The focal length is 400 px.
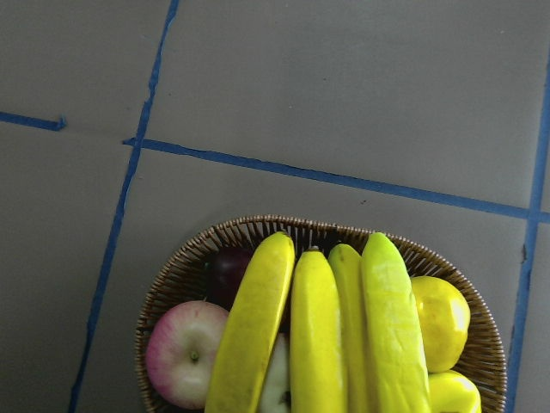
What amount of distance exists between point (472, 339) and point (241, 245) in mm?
217

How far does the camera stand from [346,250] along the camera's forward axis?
0.333 m

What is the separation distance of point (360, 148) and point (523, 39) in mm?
200

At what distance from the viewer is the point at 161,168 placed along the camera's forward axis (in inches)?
16.39

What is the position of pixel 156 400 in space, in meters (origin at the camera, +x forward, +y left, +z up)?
(0.347, 0.104, -0.171)

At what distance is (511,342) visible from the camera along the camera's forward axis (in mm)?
365

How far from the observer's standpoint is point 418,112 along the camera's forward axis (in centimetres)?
40.1

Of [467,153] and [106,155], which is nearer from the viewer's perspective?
[467,153]

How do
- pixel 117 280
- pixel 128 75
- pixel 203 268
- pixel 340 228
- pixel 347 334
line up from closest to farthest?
pixel 347 334
pixel 340 228
pixel 203 268
pixel 117 280
pixel 128 75

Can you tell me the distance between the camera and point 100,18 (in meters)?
0.445

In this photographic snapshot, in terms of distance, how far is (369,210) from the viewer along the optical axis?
1.287 feet

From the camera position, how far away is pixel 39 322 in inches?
16.02

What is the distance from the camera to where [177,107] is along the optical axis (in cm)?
42.3

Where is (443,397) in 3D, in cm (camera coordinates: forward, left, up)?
(29.5, -12.5, -14.4)

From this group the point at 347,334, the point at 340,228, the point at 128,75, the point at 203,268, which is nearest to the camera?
the point at 347,334

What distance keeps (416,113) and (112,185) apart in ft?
1.059

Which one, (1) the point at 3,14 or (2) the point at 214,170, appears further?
(1) the point at 3,14

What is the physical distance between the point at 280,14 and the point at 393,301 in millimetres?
320

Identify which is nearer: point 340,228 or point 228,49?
point 340,228

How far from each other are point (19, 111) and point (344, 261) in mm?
389

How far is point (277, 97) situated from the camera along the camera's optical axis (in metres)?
0.415

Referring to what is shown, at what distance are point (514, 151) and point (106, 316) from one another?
1.434 ft

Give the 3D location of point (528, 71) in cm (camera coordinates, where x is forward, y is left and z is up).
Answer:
(39.6, -25.2, 13.3)
